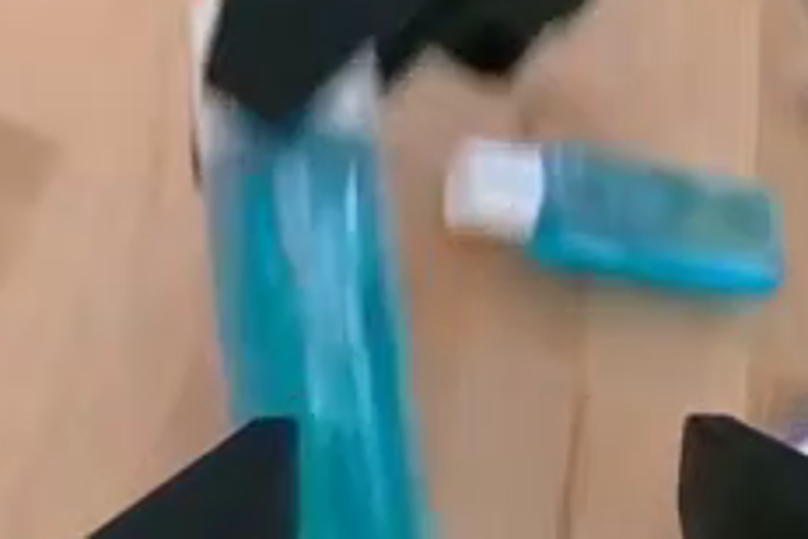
How wide is the cap seen at (498, 187) where the fingers would close on it, in meters?

Approximately 0.024 metres

